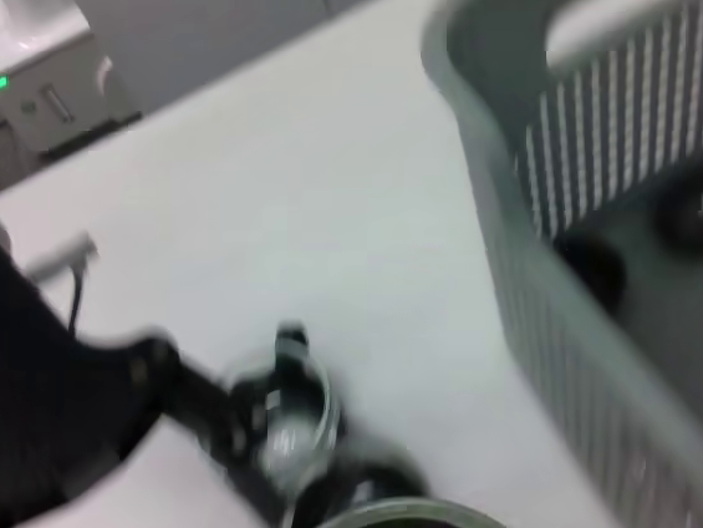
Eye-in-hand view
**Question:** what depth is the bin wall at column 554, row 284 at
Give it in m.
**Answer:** 0.255 m

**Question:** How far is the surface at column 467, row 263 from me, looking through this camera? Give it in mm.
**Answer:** 464 mm

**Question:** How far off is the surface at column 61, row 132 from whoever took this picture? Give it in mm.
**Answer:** 1562 mm

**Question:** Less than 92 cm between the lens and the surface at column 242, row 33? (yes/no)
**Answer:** yes

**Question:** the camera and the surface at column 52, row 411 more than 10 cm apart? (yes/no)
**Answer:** yes

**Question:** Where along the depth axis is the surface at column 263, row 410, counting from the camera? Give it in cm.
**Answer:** 42.0 cm

